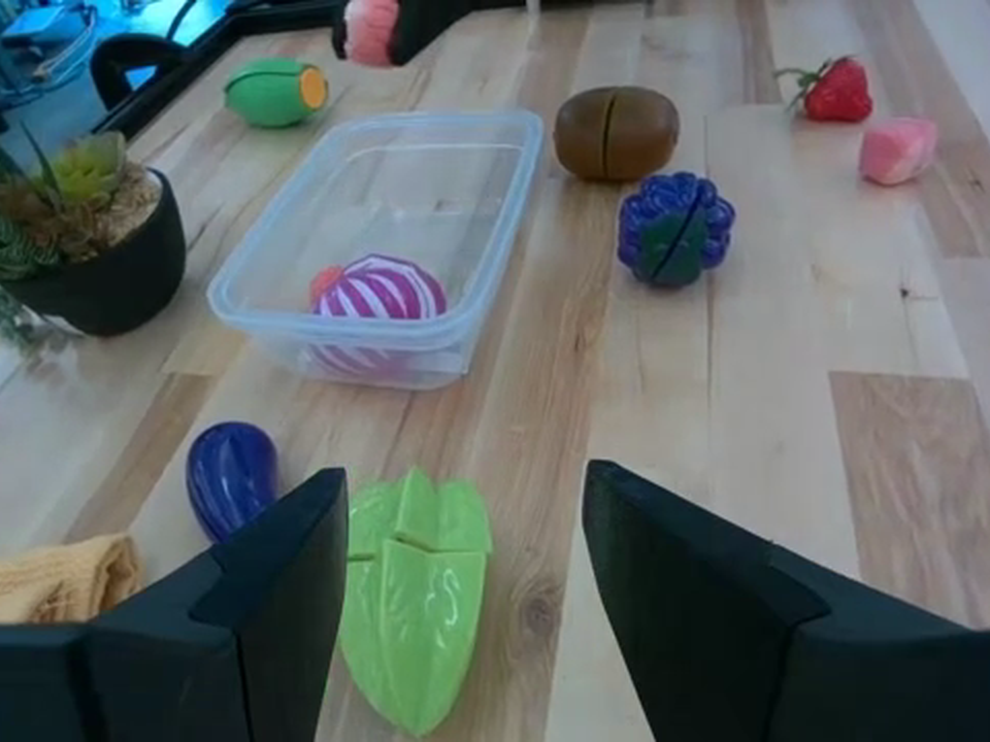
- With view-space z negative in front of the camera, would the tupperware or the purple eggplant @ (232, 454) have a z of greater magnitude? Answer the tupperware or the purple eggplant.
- The tupperware.
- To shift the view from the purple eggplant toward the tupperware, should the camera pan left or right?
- Right.
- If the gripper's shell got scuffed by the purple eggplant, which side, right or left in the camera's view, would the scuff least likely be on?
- Right.
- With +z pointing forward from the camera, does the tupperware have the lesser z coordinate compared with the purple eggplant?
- No.
